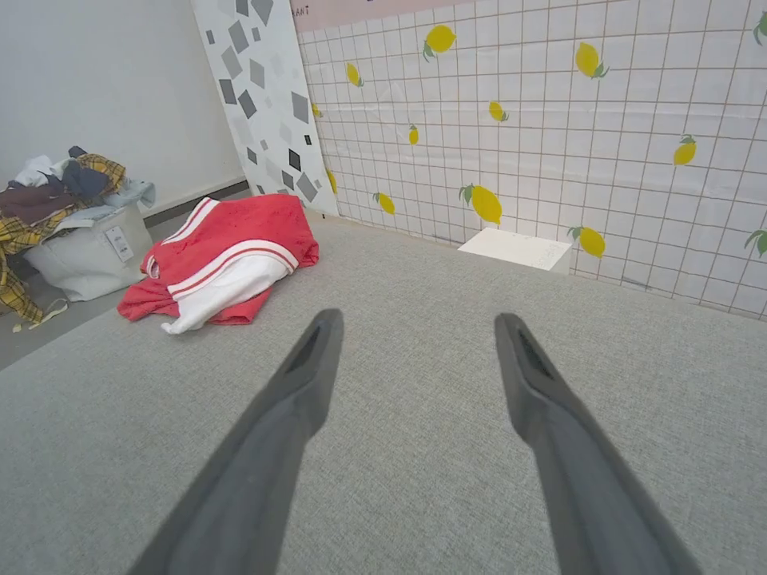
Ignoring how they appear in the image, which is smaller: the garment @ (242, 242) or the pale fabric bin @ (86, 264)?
the garment
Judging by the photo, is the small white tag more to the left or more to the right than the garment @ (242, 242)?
left
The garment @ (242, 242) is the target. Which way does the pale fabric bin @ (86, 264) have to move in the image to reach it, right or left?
right
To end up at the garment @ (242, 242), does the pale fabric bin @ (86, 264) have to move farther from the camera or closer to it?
closer
